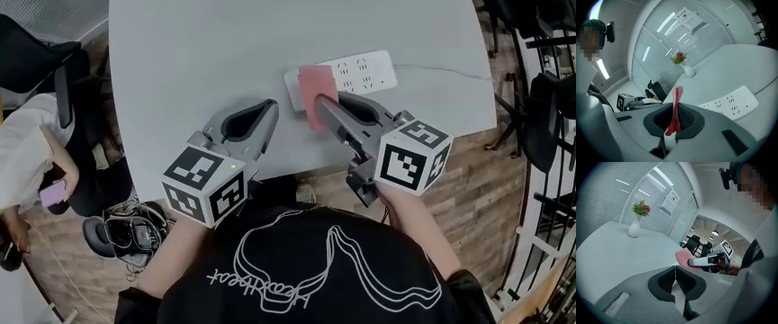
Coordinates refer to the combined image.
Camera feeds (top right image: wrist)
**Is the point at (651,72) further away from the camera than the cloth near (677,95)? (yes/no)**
yes

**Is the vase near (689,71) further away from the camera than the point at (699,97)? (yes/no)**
yes

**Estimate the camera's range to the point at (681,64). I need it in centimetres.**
50.6

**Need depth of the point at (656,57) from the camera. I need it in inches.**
42.9

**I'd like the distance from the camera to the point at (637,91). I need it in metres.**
2.836

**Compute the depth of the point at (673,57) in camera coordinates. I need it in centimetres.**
46.7

